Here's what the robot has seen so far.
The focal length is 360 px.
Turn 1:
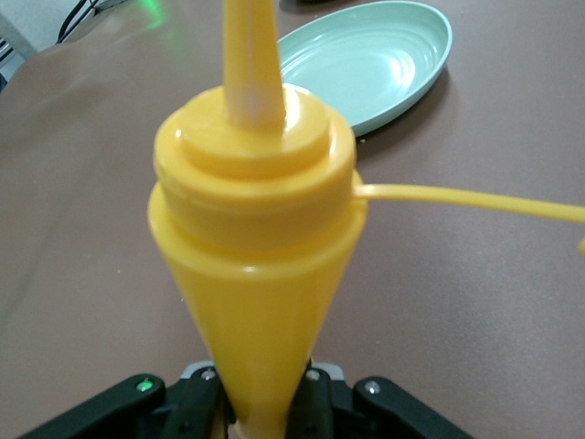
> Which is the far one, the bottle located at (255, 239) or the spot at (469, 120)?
the spot at (469, 120)
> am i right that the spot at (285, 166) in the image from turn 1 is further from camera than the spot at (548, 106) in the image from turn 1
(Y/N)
N
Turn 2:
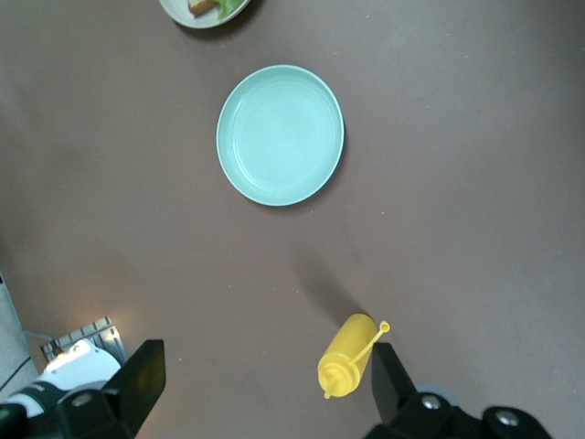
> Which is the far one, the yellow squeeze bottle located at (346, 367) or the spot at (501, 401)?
the spot at (501, 401)
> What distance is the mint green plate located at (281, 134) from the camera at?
52.8 cm
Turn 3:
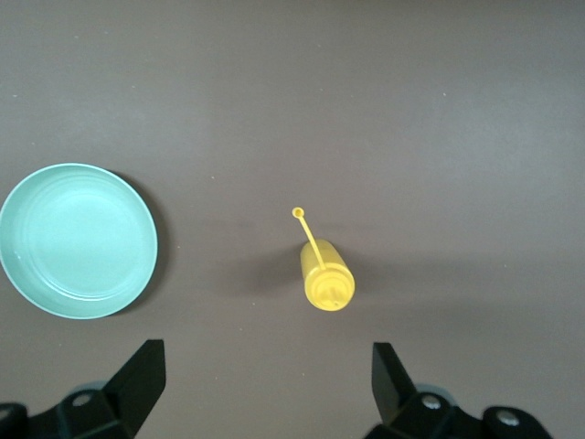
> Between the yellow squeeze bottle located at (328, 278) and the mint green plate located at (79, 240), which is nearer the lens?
the yellow squeeze bottle
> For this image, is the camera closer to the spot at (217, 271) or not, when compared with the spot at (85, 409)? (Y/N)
N
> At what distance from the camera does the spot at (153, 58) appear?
43.9 cm
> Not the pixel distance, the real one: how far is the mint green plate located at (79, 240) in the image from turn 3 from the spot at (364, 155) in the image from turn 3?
38.8 cm
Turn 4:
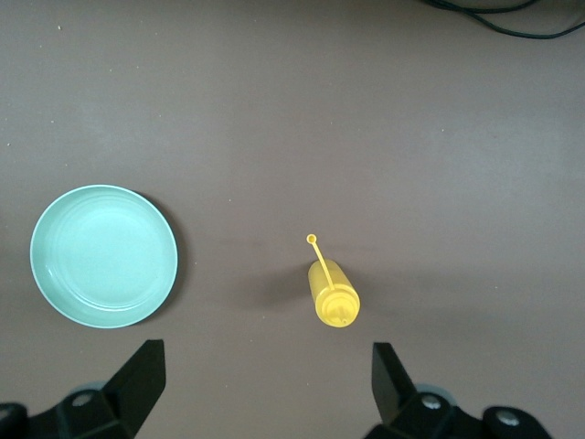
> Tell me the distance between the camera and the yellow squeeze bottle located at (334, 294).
36.4 cm
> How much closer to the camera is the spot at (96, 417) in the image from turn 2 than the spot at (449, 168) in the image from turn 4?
40.5 cm
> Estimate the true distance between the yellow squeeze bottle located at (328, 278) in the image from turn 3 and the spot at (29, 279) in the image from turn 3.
39.7 cm
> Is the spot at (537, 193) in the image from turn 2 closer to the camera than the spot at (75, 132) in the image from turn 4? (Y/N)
Y
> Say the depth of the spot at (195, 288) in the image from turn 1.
9.0 cm
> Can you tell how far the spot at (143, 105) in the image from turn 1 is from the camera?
47.3 cm
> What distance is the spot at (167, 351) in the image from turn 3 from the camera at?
48.4 cm
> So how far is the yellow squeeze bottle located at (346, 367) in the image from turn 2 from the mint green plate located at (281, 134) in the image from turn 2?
33.1 cm
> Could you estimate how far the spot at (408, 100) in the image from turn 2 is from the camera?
46.5 cm
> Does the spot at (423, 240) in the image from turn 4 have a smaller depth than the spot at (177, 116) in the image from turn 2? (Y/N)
Y
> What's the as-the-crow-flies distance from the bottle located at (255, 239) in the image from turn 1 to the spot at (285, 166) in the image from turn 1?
1.8 cm
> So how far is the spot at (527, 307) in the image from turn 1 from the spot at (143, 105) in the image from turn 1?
48.1 cm
